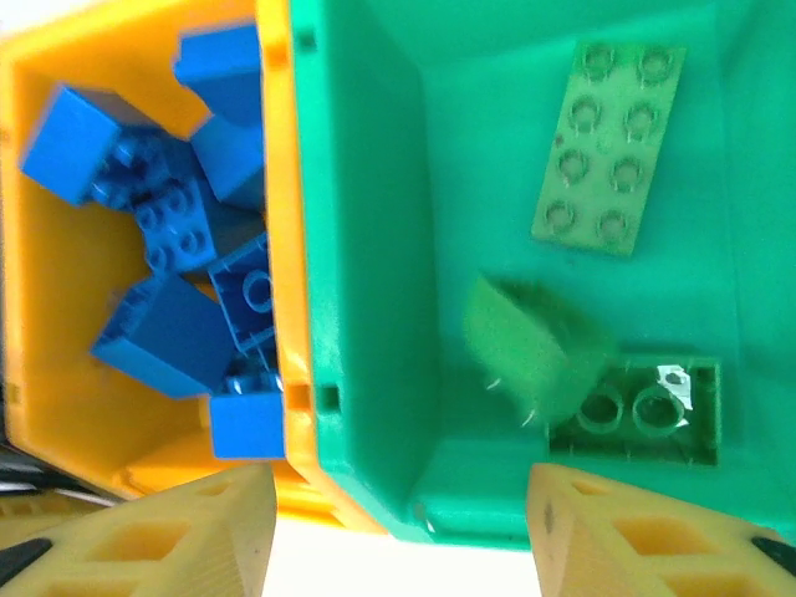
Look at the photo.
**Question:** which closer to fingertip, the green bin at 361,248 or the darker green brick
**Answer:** The closer one is the green bin.

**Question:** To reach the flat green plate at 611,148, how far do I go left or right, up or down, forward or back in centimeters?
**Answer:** Roughly 6.5 cm to the right, 5.1 cm up and 8.5 cm forward.

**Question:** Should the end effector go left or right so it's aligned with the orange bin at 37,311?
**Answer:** Hmm, left.

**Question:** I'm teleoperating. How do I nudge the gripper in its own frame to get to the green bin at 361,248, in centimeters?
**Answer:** Using the gripper's own axes, the move from the fingertips to the green bin at 361,248 is 1.0 cm to the left, 3.0 cm up and 5.3 cm forward.

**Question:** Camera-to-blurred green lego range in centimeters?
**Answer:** About 14.1 cm from the camera.

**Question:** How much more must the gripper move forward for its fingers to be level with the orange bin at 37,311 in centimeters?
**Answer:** Still 8.3 cm.

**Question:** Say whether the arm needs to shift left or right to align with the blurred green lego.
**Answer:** Confirmed: right.

